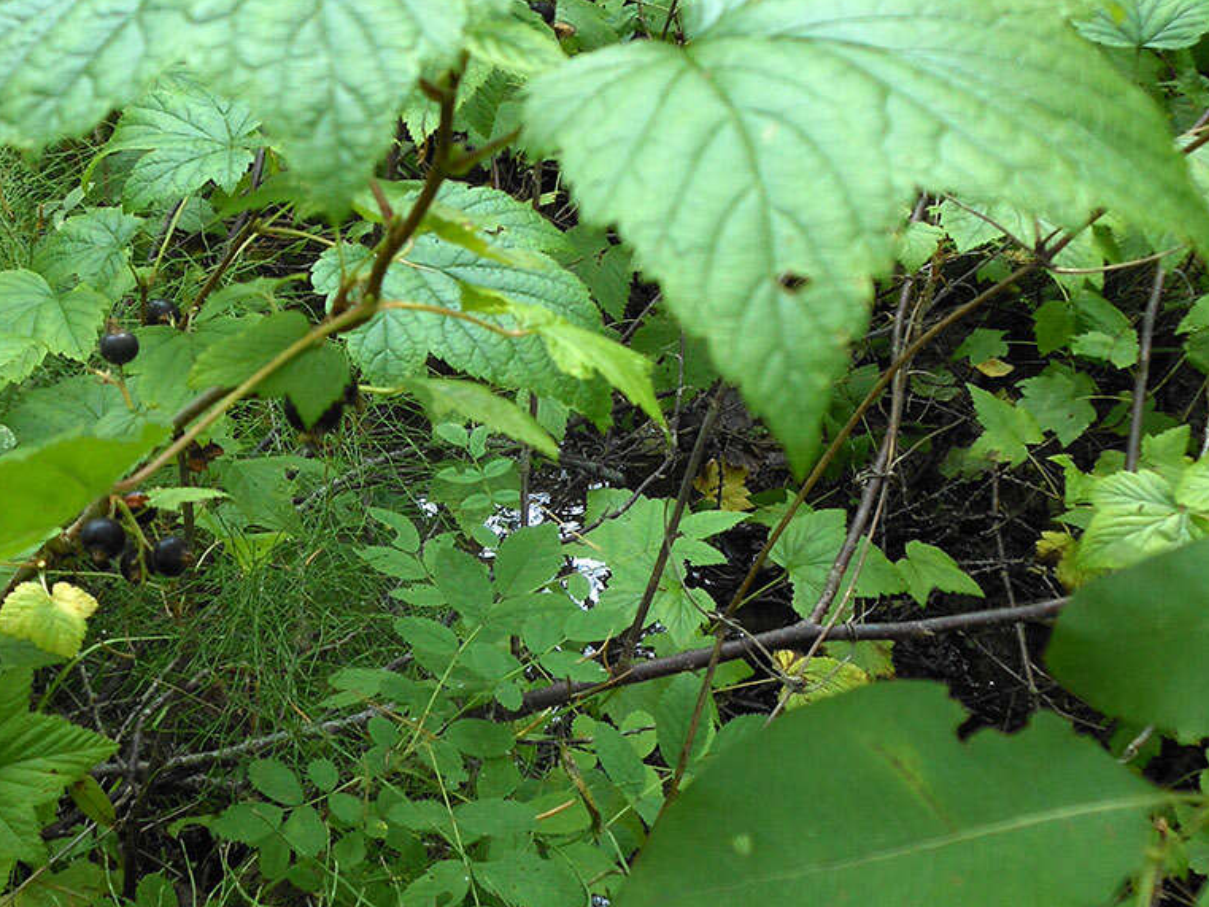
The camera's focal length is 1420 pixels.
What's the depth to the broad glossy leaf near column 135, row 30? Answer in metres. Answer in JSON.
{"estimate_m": 0.183}
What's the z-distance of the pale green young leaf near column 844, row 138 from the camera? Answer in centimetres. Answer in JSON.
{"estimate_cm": 17.0}
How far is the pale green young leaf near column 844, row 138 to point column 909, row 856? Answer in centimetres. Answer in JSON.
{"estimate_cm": 8.7}
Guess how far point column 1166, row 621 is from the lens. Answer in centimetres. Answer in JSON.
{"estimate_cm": 17.9}
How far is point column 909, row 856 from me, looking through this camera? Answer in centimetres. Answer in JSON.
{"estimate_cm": 17.0}
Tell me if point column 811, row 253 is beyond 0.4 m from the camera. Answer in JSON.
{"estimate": false}
